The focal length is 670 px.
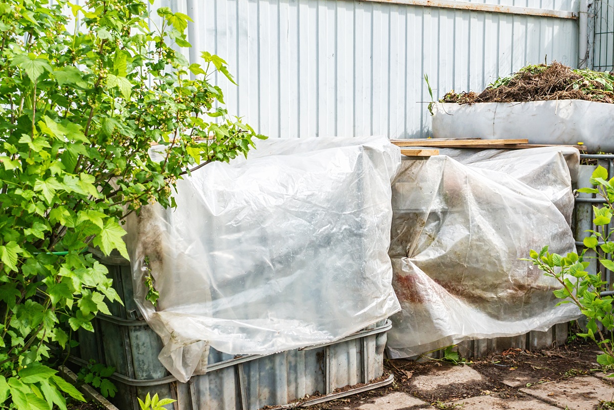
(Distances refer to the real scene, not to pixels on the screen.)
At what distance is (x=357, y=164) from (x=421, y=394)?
141 cm

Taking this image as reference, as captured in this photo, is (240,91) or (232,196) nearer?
(232,196)

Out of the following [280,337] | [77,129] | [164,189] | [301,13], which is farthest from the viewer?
[301,13]

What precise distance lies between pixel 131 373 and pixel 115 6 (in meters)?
1.73

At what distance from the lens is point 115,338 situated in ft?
11.1

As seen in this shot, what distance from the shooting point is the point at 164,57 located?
2.87 m

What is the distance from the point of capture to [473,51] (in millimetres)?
6082

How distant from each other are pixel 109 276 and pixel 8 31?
4.33ft

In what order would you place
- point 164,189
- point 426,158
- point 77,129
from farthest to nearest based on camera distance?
point 426,158, point 164,189, point 77,129

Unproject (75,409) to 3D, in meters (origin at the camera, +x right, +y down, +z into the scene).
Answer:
(-1.17, 1.03, 3.47)

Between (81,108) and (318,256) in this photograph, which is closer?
(81,108)

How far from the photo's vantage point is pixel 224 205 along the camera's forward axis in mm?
3287

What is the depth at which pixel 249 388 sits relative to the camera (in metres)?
3.56

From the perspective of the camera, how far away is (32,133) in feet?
7.64

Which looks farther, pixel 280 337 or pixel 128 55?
pixel 280 337

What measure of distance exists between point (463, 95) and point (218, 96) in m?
3.38

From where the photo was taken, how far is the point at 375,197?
3780 millimetres

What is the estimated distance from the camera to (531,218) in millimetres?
4455

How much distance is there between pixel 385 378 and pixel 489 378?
696mm

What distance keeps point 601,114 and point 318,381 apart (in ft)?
9.81

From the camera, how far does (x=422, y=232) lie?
431 cm

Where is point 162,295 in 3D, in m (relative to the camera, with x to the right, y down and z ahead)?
(-0.67, 0.42, 3.18)

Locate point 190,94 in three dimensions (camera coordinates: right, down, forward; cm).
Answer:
(-50, -48, 293)
